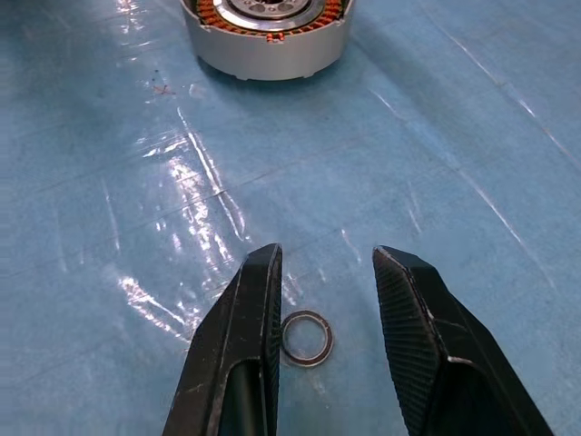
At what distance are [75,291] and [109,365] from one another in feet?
0.110

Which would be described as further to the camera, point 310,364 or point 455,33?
point 455,33

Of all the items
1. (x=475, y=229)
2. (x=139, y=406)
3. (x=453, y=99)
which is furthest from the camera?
(x=453, y=99)

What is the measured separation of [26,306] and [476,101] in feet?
0.772

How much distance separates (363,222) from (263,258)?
8.1 cm

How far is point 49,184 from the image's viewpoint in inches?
6.39

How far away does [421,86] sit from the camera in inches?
7.89

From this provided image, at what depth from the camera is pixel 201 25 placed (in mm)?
171

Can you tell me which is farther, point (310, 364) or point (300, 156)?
point (300, 156)

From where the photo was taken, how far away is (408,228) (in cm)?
15.5

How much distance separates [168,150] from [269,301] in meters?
0.126

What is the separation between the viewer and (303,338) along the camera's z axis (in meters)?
0.128

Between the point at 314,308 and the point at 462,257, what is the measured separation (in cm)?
6.7

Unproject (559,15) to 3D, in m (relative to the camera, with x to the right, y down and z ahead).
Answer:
(0.188, -0.142, 0.244)

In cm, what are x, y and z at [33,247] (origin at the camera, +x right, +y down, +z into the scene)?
(-10.6, 1.1, 14.7)

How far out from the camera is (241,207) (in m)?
0.159

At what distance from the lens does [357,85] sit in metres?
0.199

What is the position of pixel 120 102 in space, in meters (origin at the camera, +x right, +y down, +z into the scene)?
(-0.089, -0.064, 0.189)

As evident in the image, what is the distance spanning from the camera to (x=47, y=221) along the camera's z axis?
6.03 inches

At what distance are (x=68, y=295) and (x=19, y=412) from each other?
0.131 ft

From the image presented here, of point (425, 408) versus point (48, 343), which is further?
point (48, 343)

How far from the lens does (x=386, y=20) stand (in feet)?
0.747

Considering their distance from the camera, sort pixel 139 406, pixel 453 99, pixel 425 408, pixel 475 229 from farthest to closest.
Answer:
pixel 453 99
pixel 475 229
pixel 139 406
pixel 425 408
